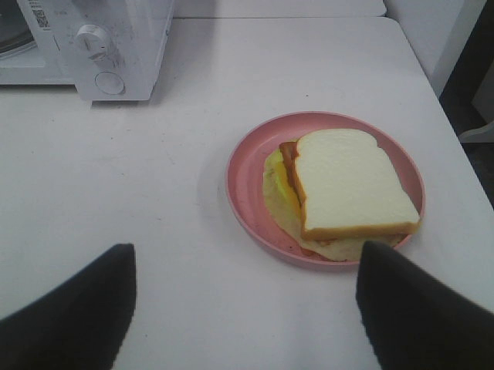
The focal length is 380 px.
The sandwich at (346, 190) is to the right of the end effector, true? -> yes
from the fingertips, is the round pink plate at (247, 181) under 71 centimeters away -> yes
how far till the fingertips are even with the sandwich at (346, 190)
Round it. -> 24 centimeters
